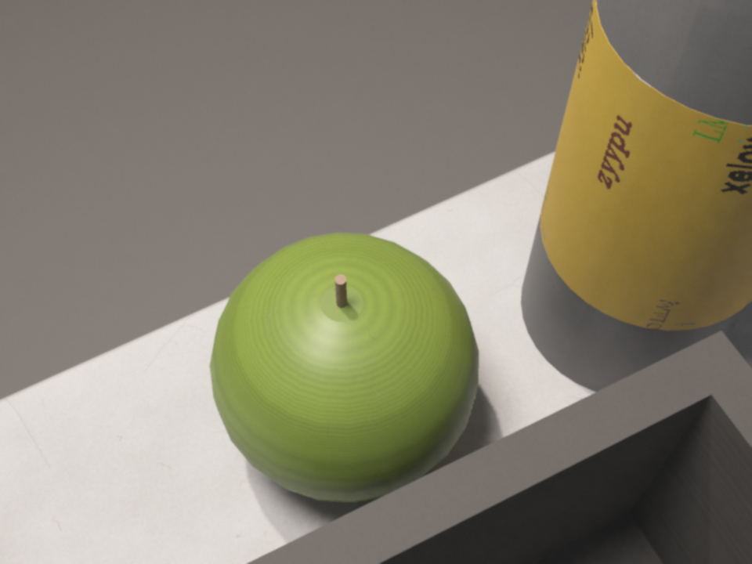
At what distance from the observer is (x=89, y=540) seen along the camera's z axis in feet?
0.817

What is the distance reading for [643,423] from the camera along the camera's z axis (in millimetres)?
186

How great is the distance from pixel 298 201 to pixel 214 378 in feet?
3.441

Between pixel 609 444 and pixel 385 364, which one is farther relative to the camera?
pixel 385 364

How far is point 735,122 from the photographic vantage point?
173 millimetres

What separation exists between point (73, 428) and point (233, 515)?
52mm

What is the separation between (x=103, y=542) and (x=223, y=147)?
1106mm

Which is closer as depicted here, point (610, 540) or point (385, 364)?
point (385, 364)

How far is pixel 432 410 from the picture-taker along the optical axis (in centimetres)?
21.6

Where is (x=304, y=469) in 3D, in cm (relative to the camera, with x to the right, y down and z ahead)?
(-1.6, 4.3, 21.8)

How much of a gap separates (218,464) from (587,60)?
14.3 cm

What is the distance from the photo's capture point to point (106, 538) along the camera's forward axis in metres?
0.249

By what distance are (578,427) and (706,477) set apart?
3.9cm

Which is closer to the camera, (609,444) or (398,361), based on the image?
(609,444)

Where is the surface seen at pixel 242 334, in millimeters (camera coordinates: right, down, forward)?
(-31, 12, 220)

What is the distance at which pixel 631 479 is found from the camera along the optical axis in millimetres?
218

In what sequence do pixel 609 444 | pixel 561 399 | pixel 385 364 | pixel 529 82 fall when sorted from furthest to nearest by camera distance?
1. pixel 529 82
2. pixel 561 399
3. pixel 385 364
4. pixel 609 444

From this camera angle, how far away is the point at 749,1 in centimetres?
15.4

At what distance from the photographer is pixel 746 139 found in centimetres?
17.6

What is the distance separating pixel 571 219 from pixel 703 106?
5.7 centimetres

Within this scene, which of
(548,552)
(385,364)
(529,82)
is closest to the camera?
(385,364)

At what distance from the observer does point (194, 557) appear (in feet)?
0.810

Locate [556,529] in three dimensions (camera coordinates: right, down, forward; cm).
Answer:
(4.2, 5.8, 22.3)
